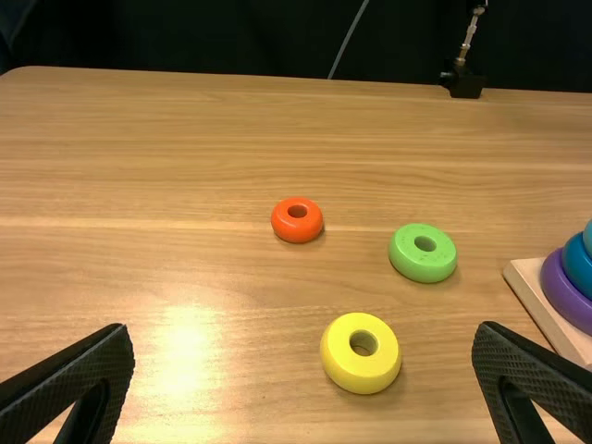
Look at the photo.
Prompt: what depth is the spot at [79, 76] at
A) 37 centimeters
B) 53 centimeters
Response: B)

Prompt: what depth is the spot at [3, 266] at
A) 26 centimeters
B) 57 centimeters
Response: A)

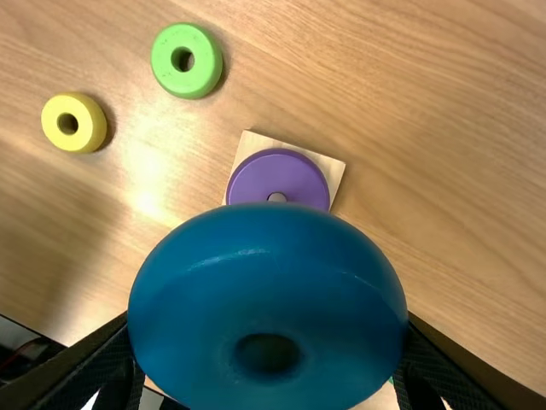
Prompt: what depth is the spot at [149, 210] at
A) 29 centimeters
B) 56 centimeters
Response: A)

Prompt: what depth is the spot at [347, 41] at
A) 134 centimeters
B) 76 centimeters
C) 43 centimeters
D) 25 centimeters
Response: D)

